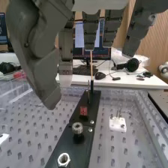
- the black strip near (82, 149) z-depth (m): 0.190
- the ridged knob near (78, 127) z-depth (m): 0.214
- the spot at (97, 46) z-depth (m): 1.054
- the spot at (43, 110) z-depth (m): 0.319
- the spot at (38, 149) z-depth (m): 0.200
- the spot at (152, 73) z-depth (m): 2.384
